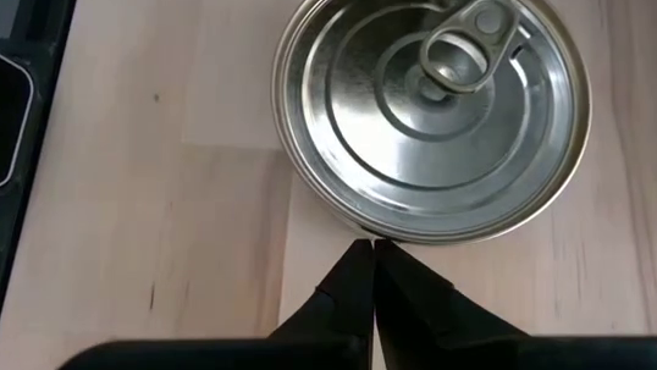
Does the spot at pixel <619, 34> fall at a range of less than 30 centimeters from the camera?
Yep
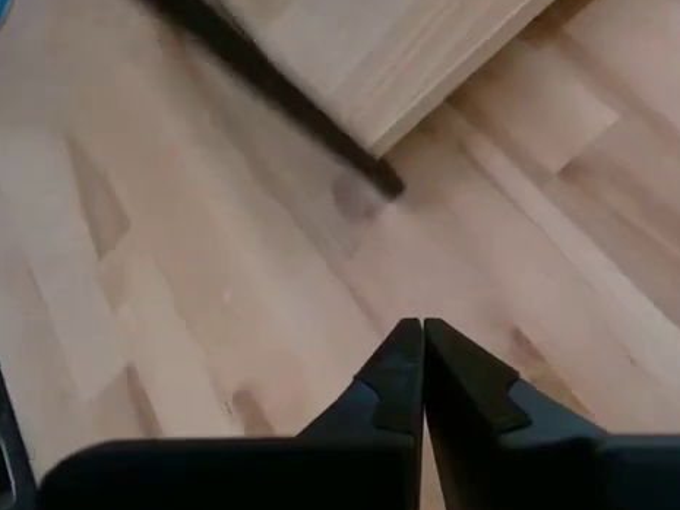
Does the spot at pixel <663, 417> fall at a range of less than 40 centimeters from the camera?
Yep
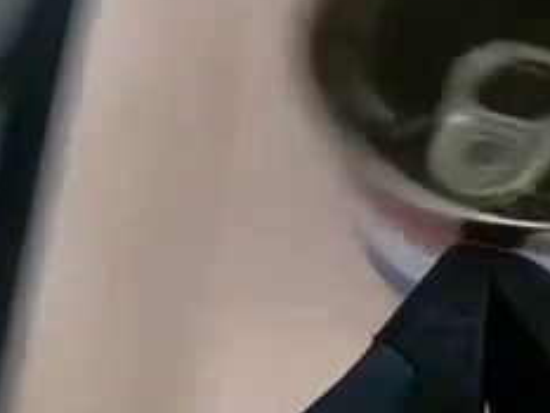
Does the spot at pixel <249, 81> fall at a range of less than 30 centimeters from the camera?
Yep
